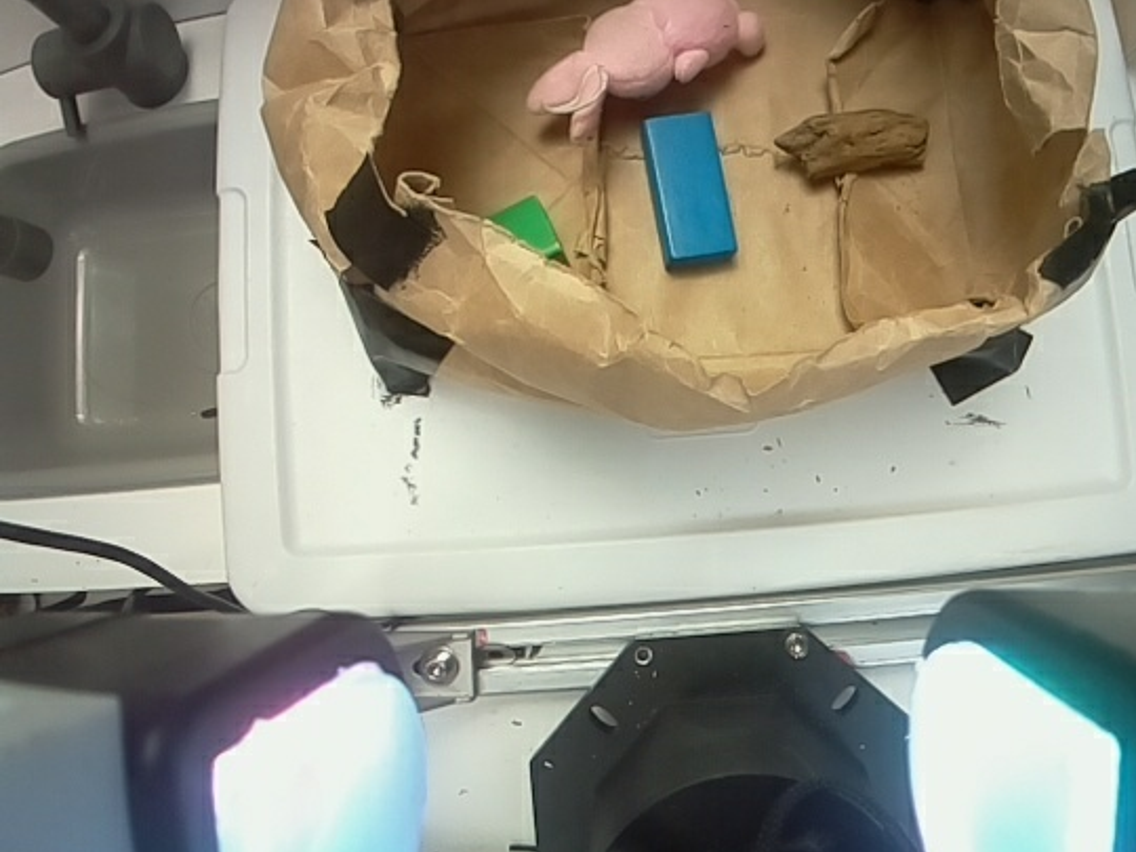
Operator: What is the true length of the blue block @ (688, 188), not its size in pixels? (Unit: cm)
Robot: about 6.4 centimeters
Operator: For a two-finger grasp, how wide is the blue block @ (688, 188)? (Unit: cm)
Robot: about 3.0 centimeters
Operator: Find the depth of the sink @ (106, 320). (Unit: cm)
Robot: about 34.5 centimeters
